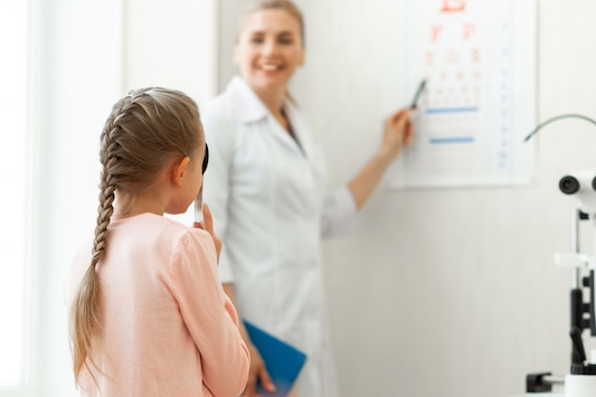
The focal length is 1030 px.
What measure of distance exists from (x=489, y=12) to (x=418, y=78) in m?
0.28

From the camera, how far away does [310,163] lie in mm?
2977

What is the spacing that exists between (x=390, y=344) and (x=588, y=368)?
4.09ft

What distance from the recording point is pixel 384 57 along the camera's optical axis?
3191 mm

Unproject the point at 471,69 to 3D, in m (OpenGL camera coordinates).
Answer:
(0.51, 0.38, -3.06)

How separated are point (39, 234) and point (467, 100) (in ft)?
4.26

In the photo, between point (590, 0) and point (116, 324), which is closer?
point (116, 324)

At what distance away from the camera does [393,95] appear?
3.17m

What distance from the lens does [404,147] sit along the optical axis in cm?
315

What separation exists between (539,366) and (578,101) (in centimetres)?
76

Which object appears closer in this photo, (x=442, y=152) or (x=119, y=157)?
(x=119, y=157)

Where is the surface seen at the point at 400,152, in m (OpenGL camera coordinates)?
(0.31, 0.14, -3.15)

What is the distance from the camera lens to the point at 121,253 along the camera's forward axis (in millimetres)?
1585

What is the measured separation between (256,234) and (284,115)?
0.40 meters

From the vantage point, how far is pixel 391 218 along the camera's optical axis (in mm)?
3167

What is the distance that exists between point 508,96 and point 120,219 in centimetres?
165

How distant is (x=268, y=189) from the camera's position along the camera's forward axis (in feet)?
9.25

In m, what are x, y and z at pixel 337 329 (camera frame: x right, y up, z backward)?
(0.12, -0.41, -3.25)

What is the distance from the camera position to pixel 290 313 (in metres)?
2.85

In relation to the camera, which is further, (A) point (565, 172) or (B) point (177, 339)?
(A) point (565, 172)

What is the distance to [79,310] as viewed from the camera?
1.57 m
